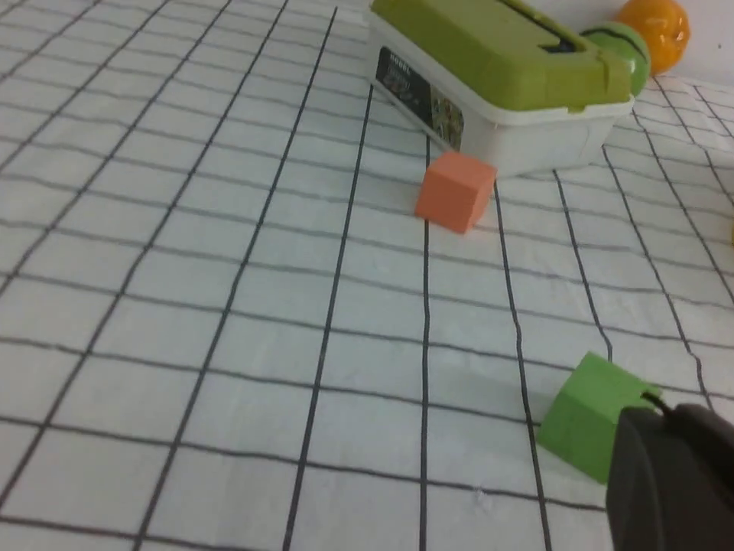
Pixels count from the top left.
Operator: Find which of the point at (443, 285) and the green cube at (588, 413) lies farther from the camera.
Robot: point at (443, 285)
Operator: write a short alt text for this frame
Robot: Two colored blocks and a lidded container sit on a white cloth with a dark grid pattern.
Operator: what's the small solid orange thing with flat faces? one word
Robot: Cube
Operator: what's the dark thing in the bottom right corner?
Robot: part of the gripper
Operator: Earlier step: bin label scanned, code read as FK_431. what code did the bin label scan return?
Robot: The bin label scan returned FK_431.
